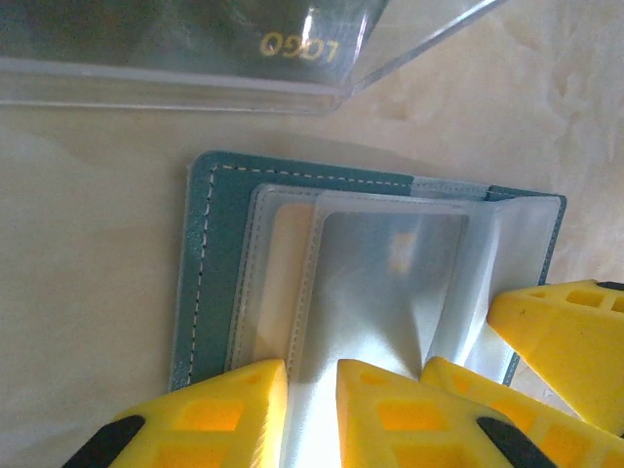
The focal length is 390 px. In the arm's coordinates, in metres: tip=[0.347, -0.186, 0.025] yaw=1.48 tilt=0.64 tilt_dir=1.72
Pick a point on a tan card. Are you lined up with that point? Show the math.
Tan card: at (285, 245)
Where the gripper would land if lowered vertically: (304, 373)
Error right in the image ≈ -0.005 m
Error up in the image ≈ 0.034 m
Image right, in the arm's axes = (cos(yaw), sin(yaw)) = (cos(1.48), sin(1.48)) = (0.091, 0.996)
Image up, in the arm's axes = (-sin(yaw), cos(yaw)) = (-0.996, 0.091)
Move = error right × image right + error up × image up = -0.005 × (0.091, 0.996) + 0.034 × (-0.996, 0.091) = (-0.034, -0.002) m
Goal = tip + move = (0.347, -0.186) + (-0.034, -0.002) = (0.313, -0.188) m
Distance to move = √((-0.034)² + (-0.002)²) = 0.034 m
Lined up (within 0.02 m)? 0.034 ≥ 0.02, so no
